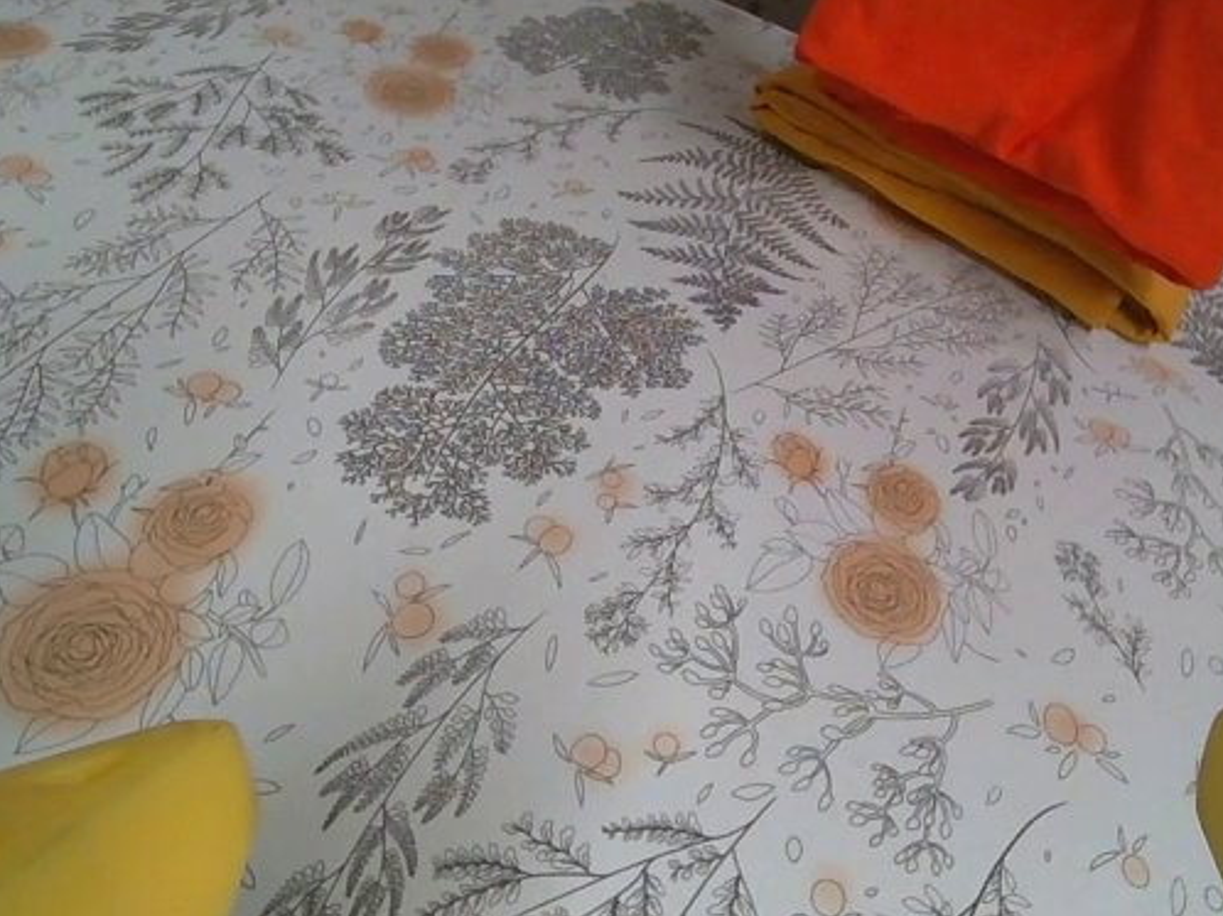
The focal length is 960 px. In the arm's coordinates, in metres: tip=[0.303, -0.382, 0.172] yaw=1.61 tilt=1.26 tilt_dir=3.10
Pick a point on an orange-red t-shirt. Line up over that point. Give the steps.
Orange-red t-shirt: pixel (1069, 15)
Going straight down, the gripper lands: below the picture
Offset right in the picture ≈ 0.143 m
Offset up in the picture ≈ 0.315 m
Picture right, in the arm's axes = (cos(yaw), sin(yaw)) = (cos(1.61), sin(1.61)) = (-0.039, 0.999)
Picture up, in the arm's axes = (-sin(yaw), cos(yaw)) = (-0.999, -0.039)
Move = offset right × picture right + offset up × picture up = 0.143 × (-0.039, 0.999) + 0.315 × (-0.999, -0.039) = (-0.320, 0.131) m
New position = tip + move = (0.303, -0.382) + (-0.320, 0.131) = (-0.017, -0.251) m
Distance to move = √((-0.320)² + 0.131²) = 0.346 m
Already lined up (within 0.02 m)? 0.346 ≥ 0.02, so no
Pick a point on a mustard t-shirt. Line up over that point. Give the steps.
Mustard t-shirt: pixel (995, 212)
Going straight down, the gripper lands: below the picture
Offset right in the picture ≈ 0.157 m
Offset up in the picture ≈ 0.328 m
Picture right, in the arm's axes = (cos(yaw), sin(yaw)) = (cos(1.61), sin(1.61)) = (-0.039, 0.999)
Picture up, in the arm's axes = (-sin(yaw), cos(yaw)) = (-0.999, -0.039)
Move = offset right × picture right + offset up × picture up = 0.157 × (-0.039, 0.999) + 0.328 × (-0.999, -0.039) = (-0.334, 0.144) m
New position = tip + move = (0.303, -0.382) + (-0.334, 0.144) = (-0.031, -0.238) m
Distance to move = √((-0.334)² + 0.144²) = 0.364 m
Already lined up (within 0.02 m)? 0.364 ≥ 0.02, so no
